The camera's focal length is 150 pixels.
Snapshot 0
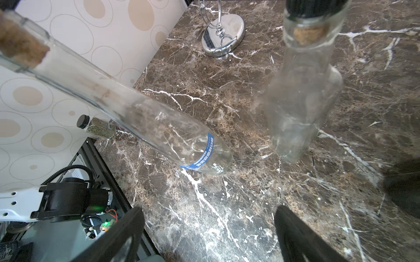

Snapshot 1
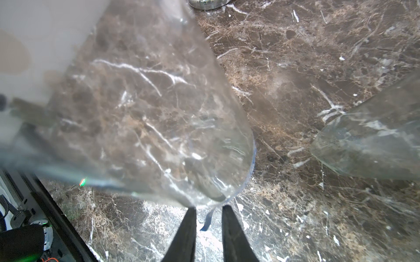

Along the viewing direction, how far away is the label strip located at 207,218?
22.0 centimetres
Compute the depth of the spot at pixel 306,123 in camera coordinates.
21.4 centimetres
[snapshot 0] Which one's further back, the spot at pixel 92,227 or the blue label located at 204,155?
The spot at pixel 92,227
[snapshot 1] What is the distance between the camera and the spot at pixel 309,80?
22.7 centimetres
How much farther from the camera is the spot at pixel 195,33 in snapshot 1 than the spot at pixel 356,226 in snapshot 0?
8.6 centimetres
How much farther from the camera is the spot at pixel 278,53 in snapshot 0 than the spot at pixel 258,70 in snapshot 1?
12.7 centimetres
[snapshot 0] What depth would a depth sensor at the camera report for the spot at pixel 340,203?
23.6 centimetres
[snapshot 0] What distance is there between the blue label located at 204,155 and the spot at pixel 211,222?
17.9 centimetres
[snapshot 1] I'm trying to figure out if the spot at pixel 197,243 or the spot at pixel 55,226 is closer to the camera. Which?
The spot at pixel 197,243
